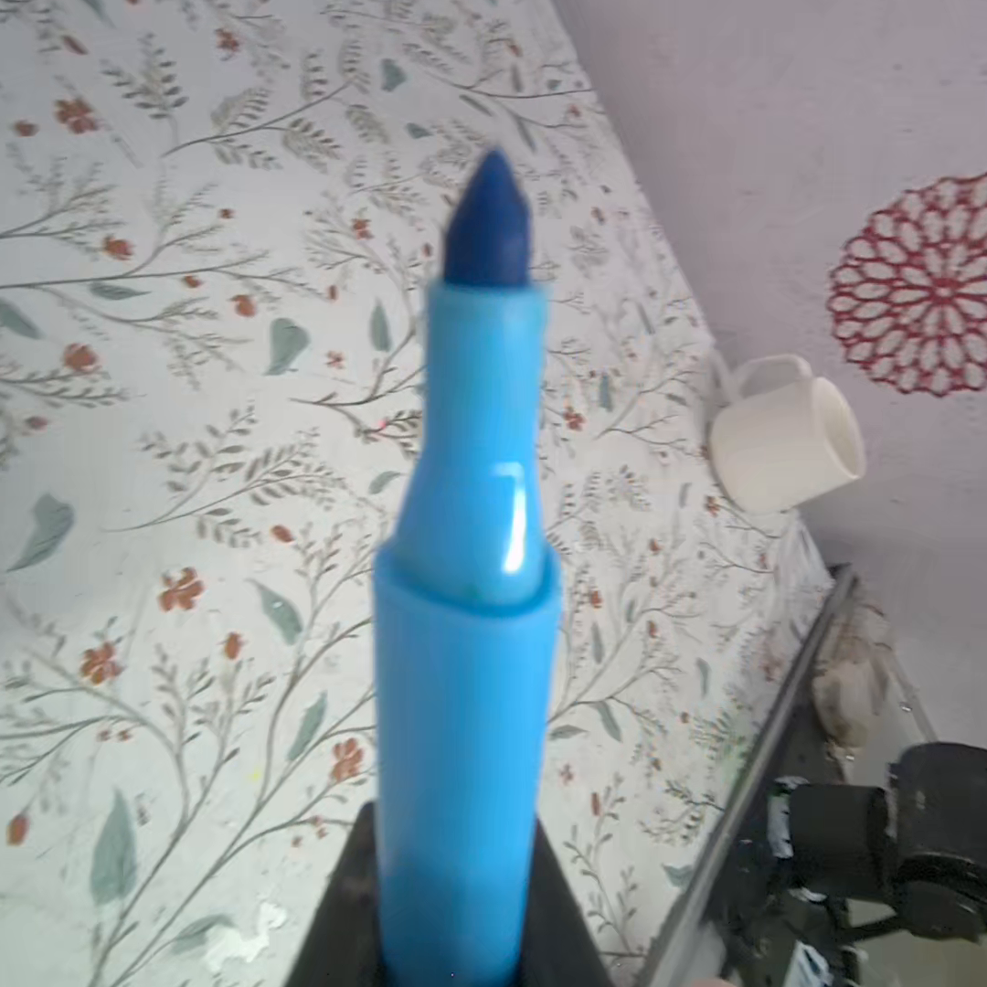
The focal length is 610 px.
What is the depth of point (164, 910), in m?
0.201
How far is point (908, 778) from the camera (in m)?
0.360
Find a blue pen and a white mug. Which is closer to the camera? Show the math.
Blue pen: at (469, 597), depth ~ 5.0 cm
White mug: at (786, 437), depth ~ 47.3 cm
Depths: 5.0 < 47.3
Closer to the camera: blue pen
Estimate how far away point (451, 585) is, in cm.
5.0
